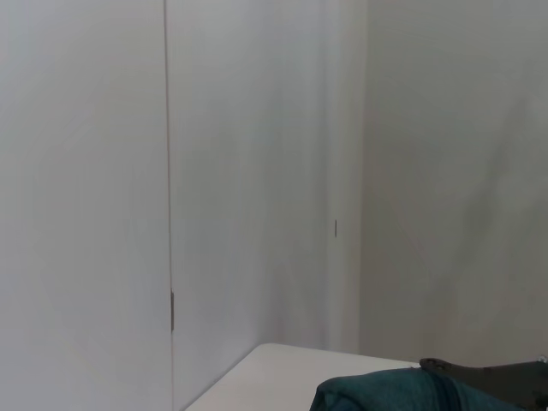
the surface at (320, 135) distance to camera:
1060 millimeters
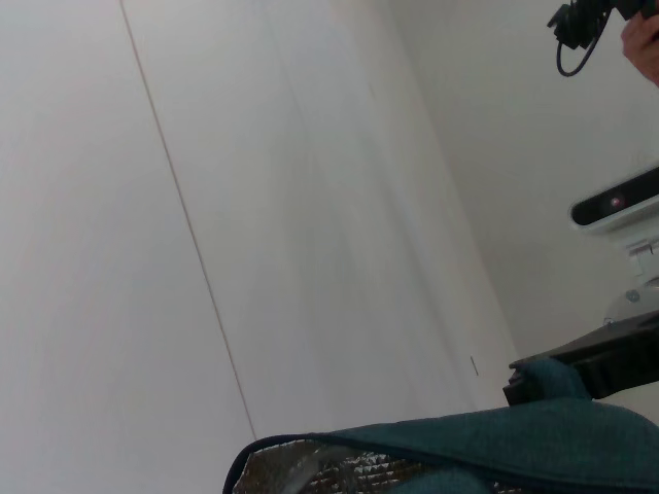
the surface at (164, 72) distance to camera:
729 millimeters
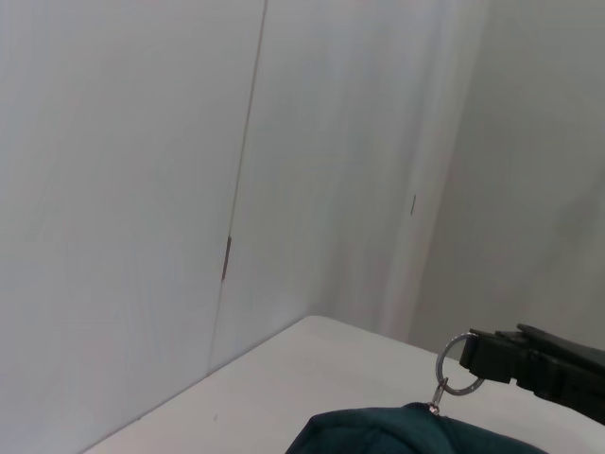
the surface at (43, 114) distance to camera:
305 millimeters
